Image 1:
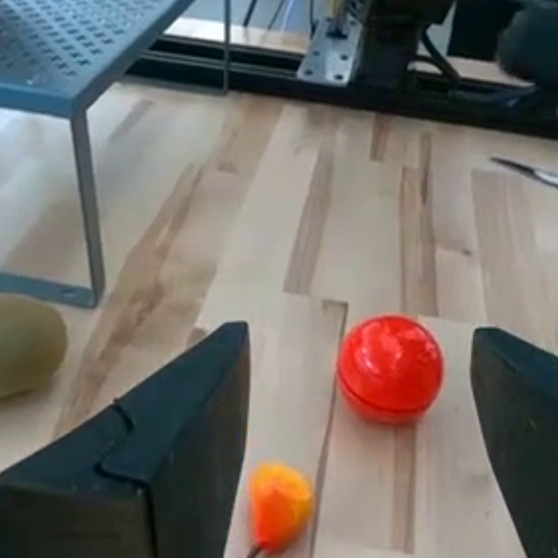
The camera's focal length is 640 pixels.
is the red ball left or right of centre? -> right
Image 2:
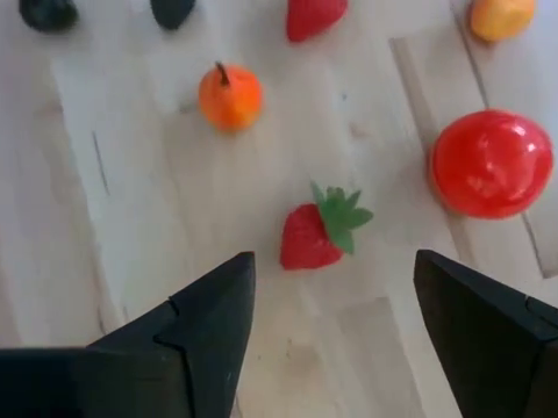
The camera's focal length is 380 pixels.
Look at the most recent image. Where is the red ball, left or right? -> right
